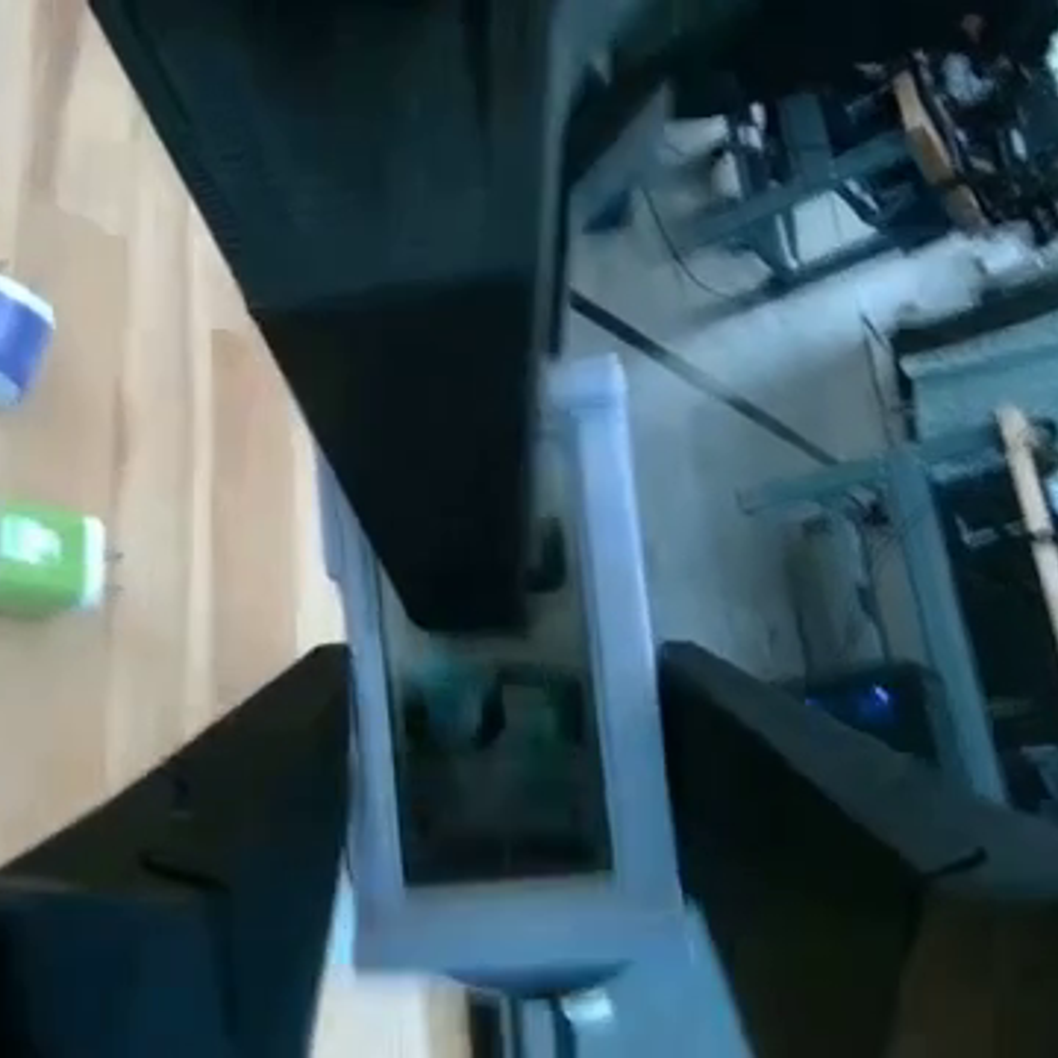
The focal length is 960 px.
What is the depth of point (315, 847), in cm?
8.4
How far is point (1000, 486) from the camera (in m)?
2.79
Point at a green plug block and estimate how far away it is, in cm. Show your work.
Pixel: (27, 548)
Edge pixels: (29, 506), (29, 615)
Apparent size = 615 - 506 = 109 px
Actual size ≈ 3.6 cm
Distance from the camera = focal length · actual size / apparent size = 960 · 3.6 / 109 = 31.7 cm
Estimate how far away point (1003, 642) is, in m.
2.73
